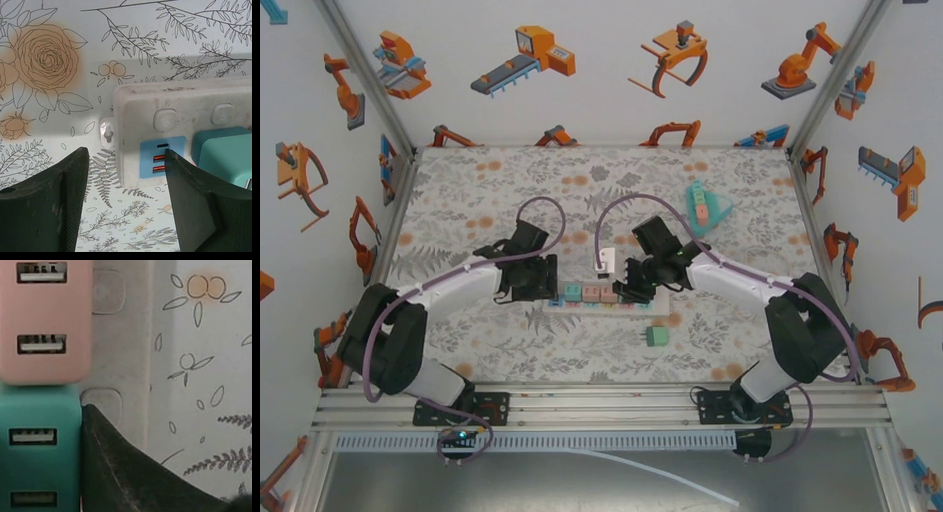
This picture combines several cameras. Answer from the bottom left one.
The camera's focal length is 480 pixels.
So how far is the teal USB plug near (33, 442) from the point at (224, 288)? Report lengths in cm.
Looks like 11.8 centimetres.
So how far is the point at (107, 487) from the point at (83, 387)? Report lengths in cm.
Looks like 8.8 centimetres.
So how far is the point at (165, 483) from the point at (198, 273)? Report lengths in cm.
Looks like 13.3 centimetres.
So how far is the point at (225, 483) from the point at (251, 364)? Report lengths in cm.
Looks like 5.5 centimetres.
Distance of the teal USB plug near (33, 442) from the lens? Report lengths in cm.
Roughly 12.4 centimetres.
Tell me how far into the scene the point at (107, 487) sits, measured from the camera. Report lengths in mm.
The camera is 87 millimetres from the point at (107, 487).
